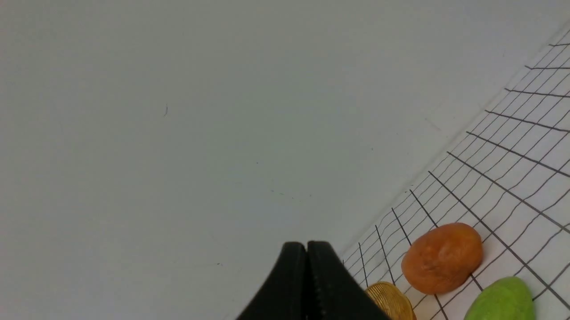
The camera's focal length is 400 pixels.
**Question:** Find the distance between the surface at (448, 198) and the surface at (87, 184).
**Answer:** Straight line: 24.9 in.

**Question:** The surface at (190, 246) and the surface at (408, 25): distance?
**Answer:** approx 22.7 in

**Question:** Do you think the surface at (208, 306) or the surface at (408, 25) is closer to the camera?
**Answer:** The nearer one is the surface at (408, 25).

